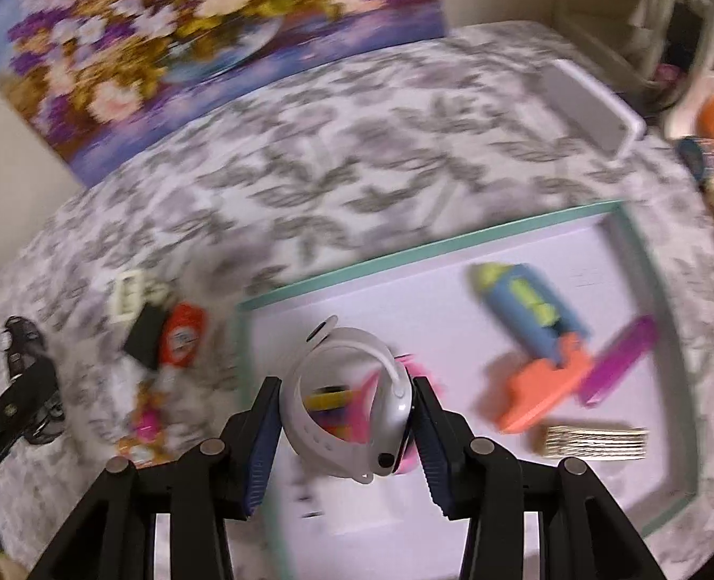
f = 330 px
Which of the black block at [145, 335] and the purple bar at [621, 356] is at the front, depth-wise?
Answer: the purple bar
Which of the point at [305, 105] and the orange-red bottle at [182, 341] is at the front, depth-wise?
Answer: the orange-red bottle at [182, 341]
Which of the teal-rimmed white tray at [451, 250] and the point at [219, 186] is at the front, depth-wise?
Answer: the teal-rimmed white tray at [451, 250]
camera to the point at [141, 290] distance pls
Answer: 24.2 cm
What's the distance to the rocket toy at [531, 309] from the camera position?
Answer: 17.7 cm
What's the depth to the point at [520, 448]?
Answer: 16.4 cm
